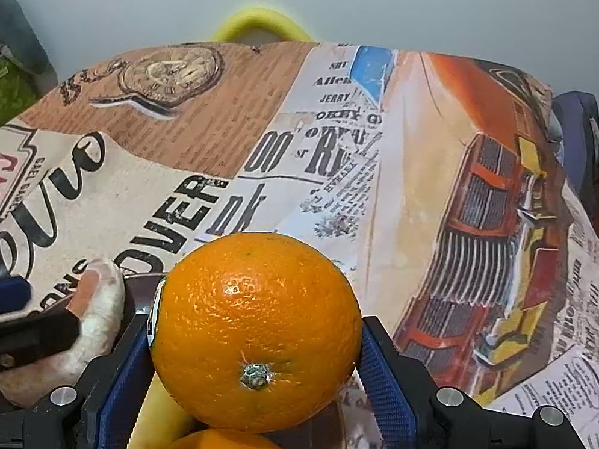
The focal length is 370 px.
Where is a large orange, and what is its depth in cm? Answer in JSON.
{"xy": [256, 342], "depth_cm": 8.7}
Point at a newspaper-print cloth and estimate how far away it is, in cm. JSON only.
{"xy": [416, 168], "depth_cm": 26.6}
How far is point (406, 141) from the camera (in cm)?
28.8
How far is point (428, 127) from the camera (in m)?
0.29
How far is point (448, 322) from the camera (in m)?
0.19
